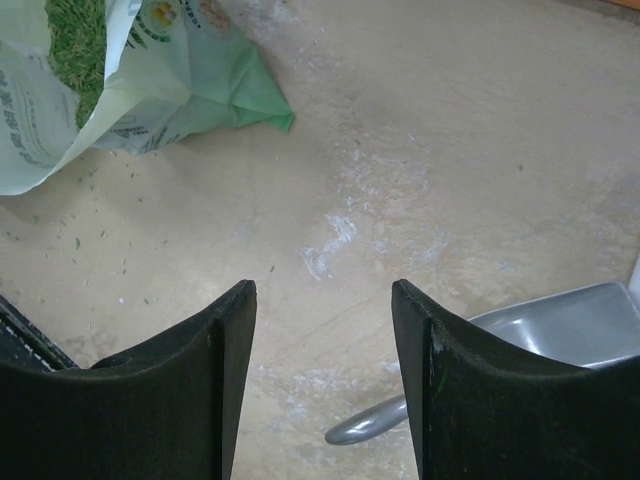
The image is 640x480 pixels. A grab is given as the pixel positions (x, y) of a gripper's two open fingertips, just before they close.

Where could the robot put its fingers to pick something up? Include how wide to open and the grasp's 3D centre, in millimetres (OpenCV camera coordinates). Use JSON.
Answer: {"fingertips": [[358, 391], [380, 439]], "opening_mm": 40, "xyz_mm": [34, 135, 311]}

